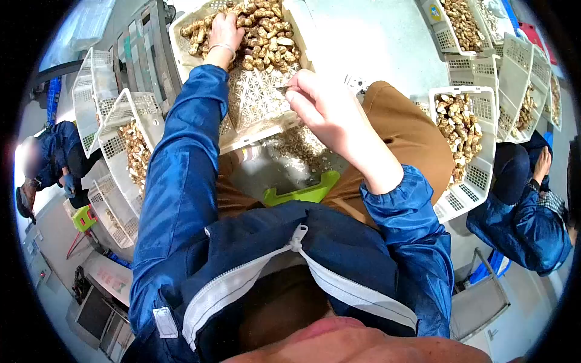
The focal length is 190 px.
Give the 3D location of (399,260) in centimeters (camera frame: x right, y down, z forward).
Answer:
(14.2, 11.2, 22.6)

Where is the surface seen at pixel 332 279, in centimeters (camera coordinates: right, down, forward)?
(2.1, 6.5, 11.3)

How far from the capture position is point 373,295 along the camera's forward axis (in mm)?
98

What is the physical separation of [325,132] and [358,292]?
0.523ft

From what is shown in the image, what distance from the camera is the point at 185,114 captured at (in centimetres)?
23.4

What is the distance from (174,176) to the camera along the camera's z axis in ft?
0.608

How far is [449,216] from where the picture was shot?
52.9cm

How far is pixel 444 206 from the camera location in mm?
567

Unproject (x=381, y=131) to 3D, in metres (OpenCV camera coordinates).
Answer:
(0.166, -0.105, 0.350)

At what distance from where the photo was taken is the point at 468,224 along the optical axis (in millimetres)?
695

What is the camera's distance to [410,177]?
218mm

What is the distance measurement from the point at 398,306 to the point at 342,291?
0.141ft

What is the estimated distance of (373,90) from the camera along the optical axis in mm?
469

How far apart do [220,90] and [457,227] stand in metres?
1.443

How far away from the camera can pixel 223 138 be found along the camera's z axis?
52.7 centimetres

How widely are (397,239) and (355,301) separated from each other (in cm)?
19.4
